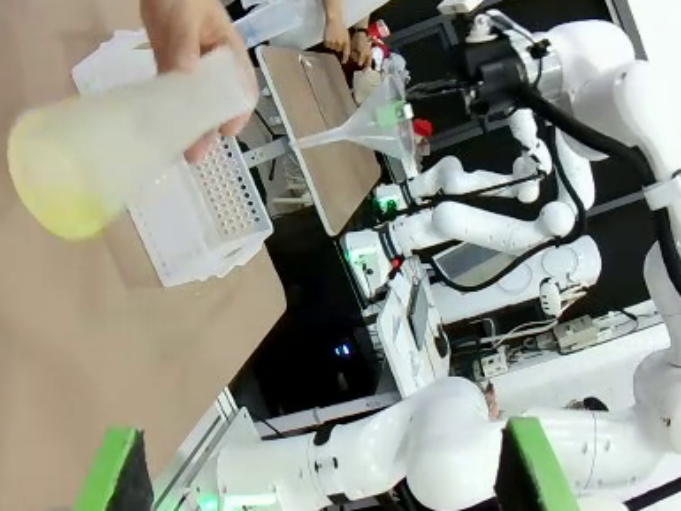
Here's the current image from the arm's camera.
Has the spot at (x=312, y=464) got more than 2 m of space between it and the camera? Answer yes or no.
no

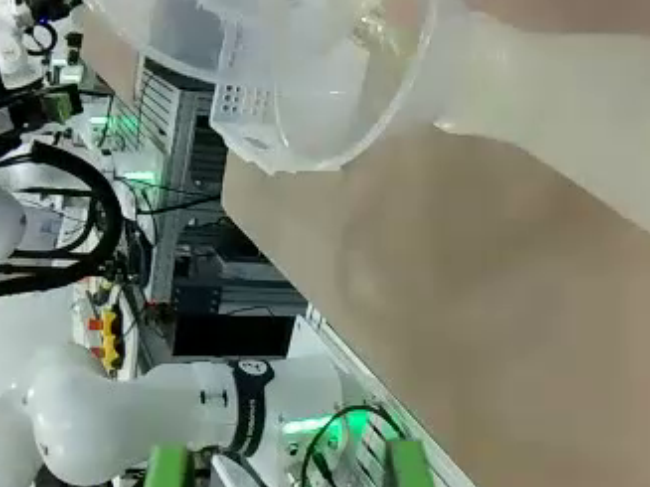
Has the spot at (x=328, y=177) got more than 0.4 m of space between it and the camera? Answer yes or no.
yes

